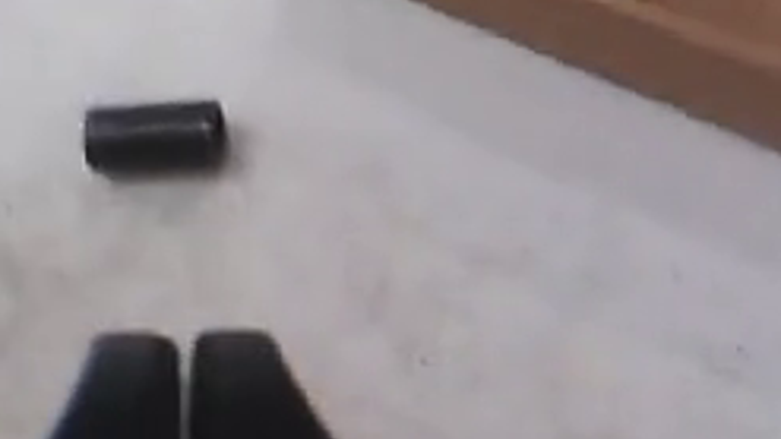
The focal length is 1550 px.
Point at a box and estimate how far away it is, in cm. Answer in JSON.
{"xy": [596, 7], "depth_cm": 35.2}
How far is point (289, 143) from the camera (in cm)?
39.3
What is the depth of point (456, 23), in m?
0.401
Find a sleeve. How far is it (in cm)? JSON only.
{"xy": [156, 140], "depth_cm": 38.8}
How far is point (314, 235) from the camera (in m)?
0.376
